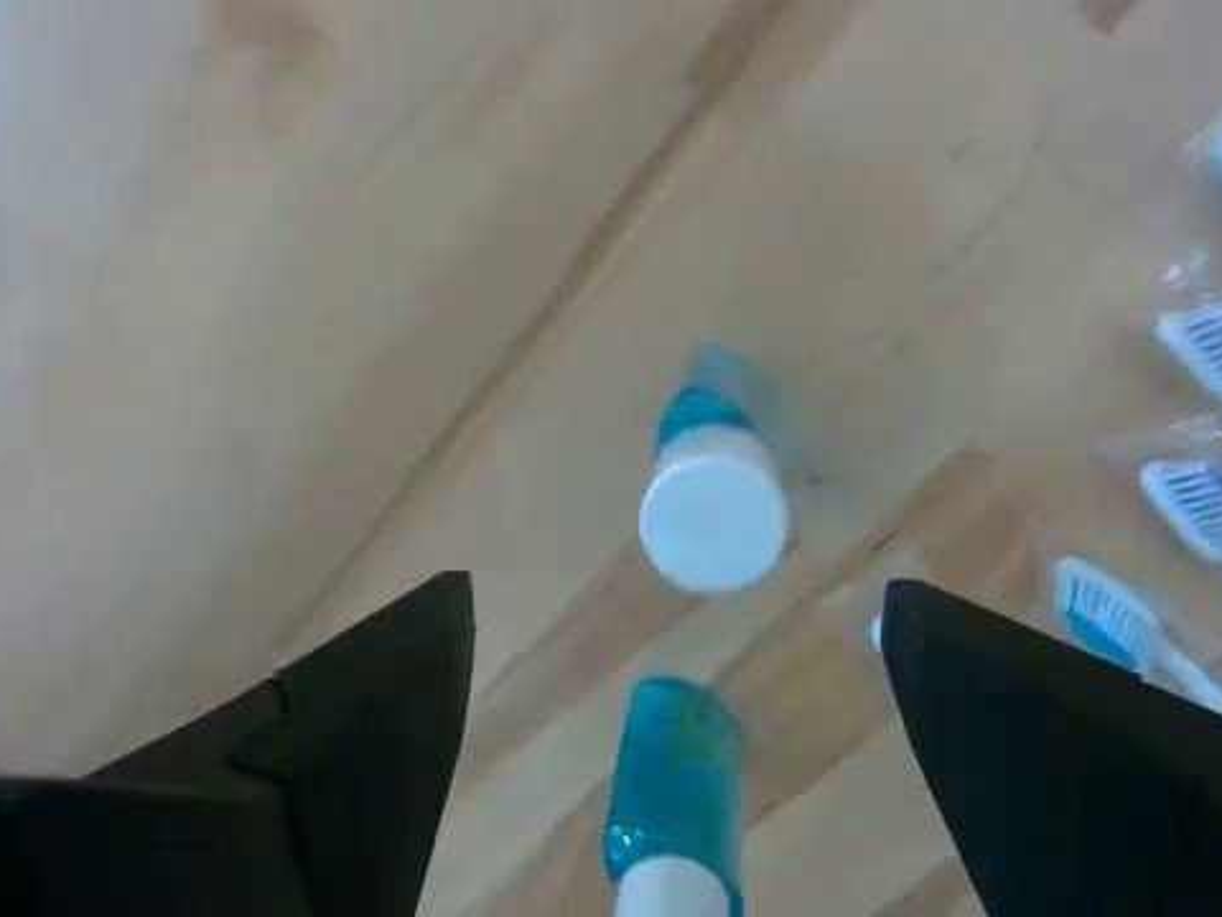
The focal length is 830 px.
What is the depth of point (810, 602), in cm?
22.6
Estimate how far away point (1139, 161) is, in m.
0.182
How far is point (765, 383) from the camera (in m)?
0.211
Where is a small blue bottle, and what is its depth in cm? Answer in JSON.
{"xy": [675, 798], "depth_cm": 18.9}
